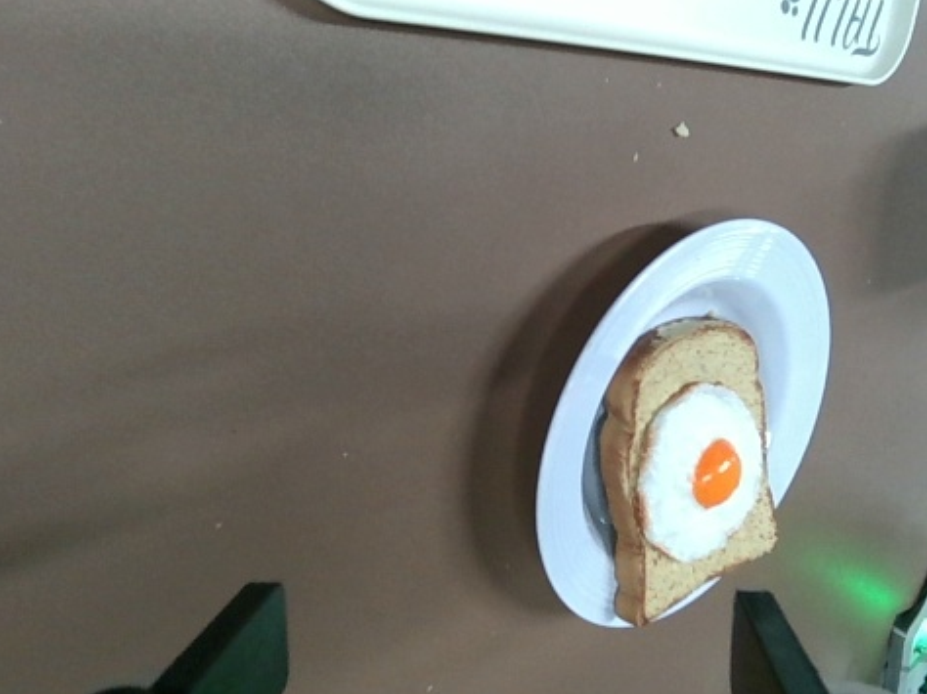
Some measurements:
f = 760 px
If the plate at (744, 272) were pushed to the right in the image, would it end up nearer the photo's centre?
No.
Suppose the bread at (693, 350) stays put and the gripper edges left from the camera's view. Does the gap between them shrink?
No.
